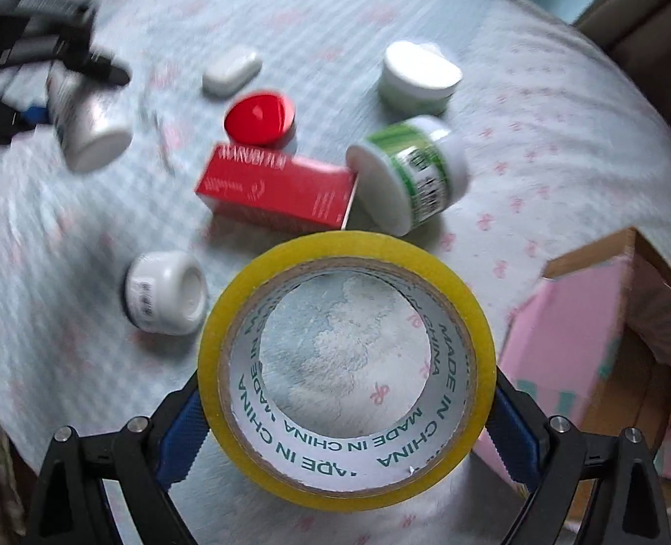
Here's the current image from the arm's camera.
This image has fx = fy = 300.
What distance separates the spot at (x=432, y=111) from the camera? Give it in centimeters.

I'd estimate 22.8 centimeters.

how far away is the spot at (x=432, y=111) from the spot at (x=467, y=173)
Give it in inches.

Somewhere around 3.9 inches.

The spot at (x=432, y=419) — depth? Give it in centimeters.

It's roughly 10.1 centimeters from the lens.

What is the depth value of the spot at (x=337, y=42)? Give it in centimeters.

Maybe 24.9 centimeters.

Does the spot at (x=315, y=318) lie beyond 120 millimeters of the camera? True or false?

true

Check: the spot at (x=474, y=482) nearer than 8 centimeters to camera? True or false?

false

